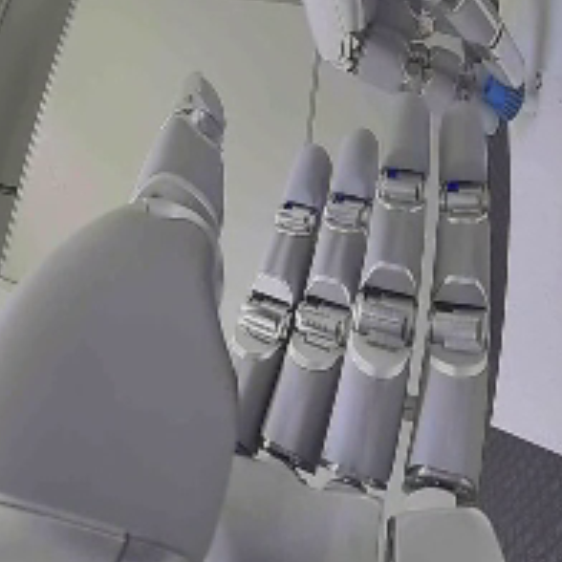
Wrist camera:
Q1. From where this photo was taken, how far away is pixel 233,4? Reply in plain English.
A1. 1.044 m from the camera.

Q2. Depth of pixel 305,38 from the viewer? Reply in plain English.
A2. Around 1.017 m.

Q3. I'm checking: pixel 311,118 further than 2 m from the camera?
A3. nope

